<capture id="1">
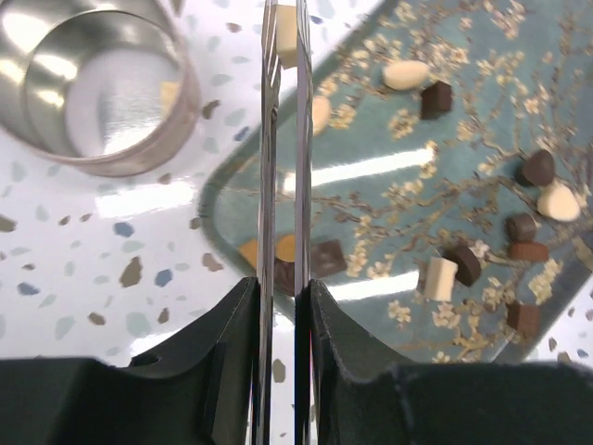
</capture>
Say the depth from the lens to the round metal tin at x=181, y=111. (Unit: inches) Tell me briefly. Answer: 10.3 inches from the camera.
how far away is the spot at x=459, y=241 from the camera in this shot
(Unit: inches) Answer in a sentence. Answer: I'd estimate 12.8 inches.
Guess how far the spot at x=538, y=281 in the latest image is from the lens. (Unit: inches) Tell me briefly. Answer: 13.2 inches from the camera.
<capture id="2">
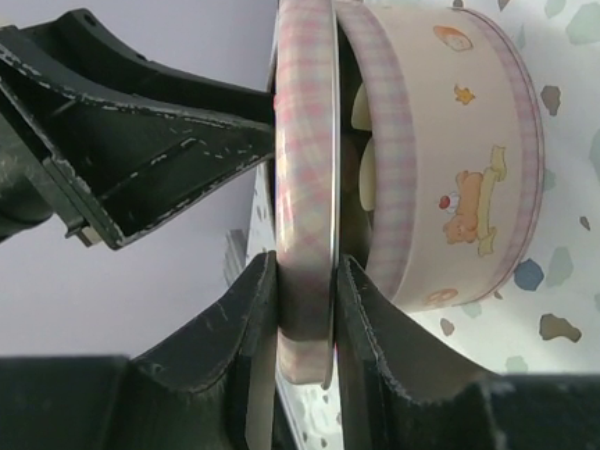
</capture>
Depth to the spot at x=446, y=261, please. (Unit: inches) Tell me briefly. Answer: Looks like 7.2 inches.
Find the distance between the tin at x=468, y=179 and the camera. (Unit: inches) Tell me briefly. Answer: Looks like 6.8 inches.
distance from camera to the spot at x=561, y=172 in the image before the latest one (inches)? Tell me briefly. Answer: Roughly 13.4 inches.
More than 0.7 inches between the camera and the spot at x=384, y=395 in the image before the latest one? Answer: Yep.
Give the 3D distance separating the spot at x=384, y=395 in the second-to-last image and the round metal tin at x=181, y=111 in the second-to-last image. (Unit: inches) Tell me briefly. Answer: About 10.3 inches.
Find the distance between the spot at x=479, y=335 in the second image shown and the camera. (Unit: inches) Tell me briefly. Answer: About 9.3 inches.
